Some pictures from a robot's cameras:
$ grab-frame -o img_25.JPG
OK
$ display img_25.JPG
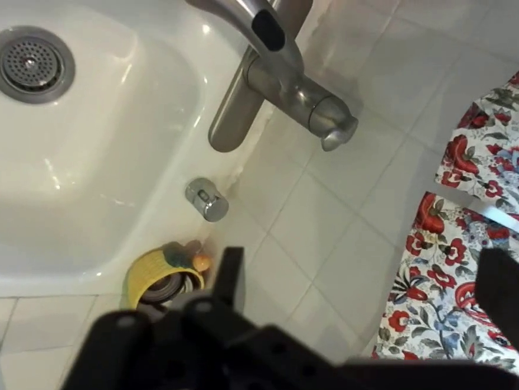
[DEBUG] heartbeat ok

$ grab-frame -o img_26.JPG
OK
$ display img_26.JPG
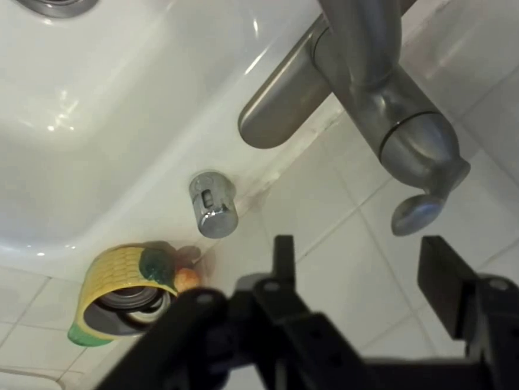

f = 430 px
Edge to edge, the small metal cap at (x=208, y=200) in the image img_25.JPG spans 1.7 inches.
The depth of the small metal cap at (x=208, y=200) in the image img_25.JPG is 24.6 inches.
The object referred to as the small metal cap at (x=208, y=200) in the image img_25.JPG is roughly 3.0 inches long.
